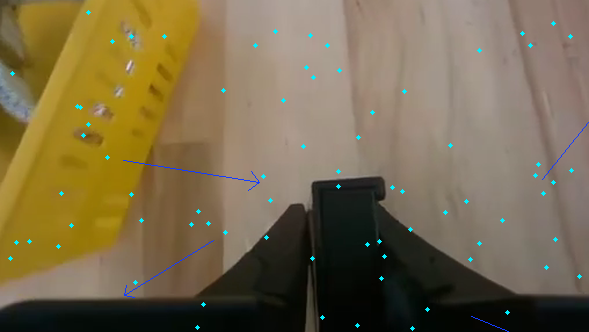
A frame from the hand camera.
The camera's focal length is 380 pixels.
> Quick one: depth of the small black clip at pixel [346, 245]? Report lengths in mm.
Around 84 millimetres.
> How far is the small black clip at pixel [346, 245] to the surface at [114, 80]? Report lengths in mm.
The distance is about 70 millimetres.
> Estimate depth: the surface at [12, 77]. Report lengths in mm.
Somewhere near 122 millimetres.
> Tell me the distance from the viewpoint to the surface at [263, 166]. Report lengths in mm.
Its depth is about 125 millimetres.
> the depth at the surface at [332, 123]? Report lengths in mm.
About 124 millimetres from the camera.
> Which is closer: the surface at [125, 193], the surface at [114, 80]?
The surface at [114, 80] is nearer the lens.
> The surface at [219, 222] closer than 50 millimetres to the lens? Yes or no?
No
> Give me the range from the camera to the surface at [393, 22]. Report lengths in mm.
Somewhere near 128 millimetres.
